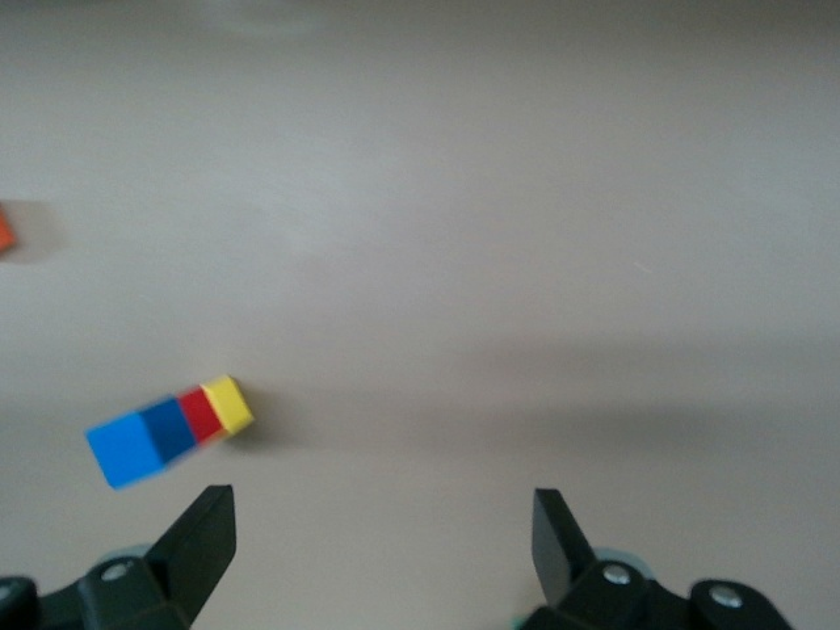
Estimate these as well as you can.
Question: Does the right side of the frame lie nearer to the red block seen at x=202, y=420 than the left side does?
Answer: no

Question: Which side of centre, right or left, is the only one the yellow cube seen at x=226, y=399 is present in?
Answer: left

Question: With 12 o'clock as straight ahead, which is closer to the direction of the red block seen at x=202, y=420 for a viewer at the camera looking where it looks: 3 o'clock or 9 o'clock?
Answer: 9 o'clock

